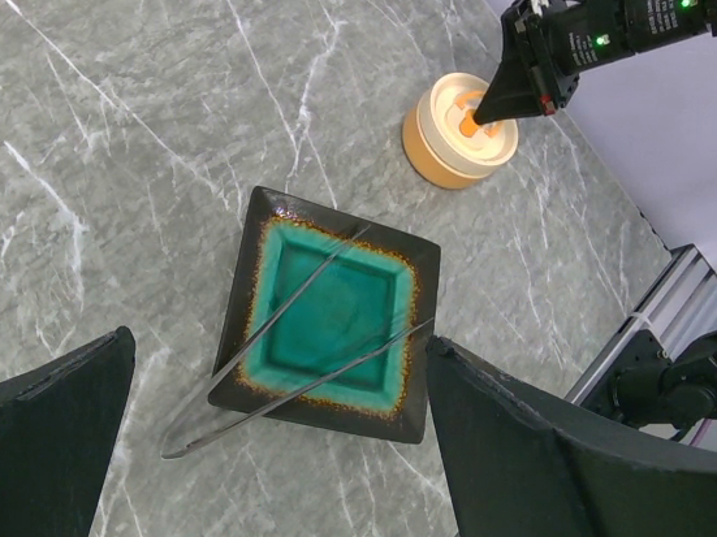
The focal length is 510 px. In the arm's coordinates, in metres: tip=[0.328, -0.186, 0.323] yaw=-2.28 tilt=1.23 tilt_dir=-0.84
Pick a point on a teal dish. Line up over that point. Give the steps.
Teal dish: at (374, 293)
Going straight down, the gripper lands at: (165, 413)
Gap right in the picture ≈ 0.192 m
Gap up in the picture ≈ 0.124 m
Picture right, in the arm's axes = (cos(yaw), sin(yaw)) = (cos(-2.28), sin(-2.28)) = (-0.651, -0.759)
Picture up, in the arm's axes = (-sin(yaw), cos(yaw)) = (0.759, -0.651)
Move = gap right × picture right + gap up × picture up = 0.192 × (-0.651, -0.759) + 0.124 × (0.759, -0.651) = (-0.031, -0.226) m
New position = tip + move = (0.328, -0.186) + (-0.031, -0.226) = (0.297, -0.412) m
Distance to move = √((-0.031)² + (-0.226)²) = 0.228 m
Lined up before the move (within 0.02 m)? 0.228 ≥ 0.02, so no
